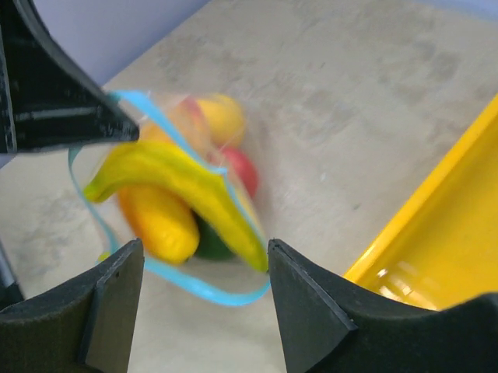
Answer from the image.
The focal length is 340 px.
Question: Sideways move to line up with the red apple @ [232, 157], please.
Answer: 2.7cm right

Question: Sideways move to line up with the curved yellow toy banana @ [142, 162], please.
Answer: 4.8cm left

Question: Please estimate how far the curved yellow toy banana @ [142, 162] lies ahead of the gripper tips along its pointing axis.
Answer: 10.5cm

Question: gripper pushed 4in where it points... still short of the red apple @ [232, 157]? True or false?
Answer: True

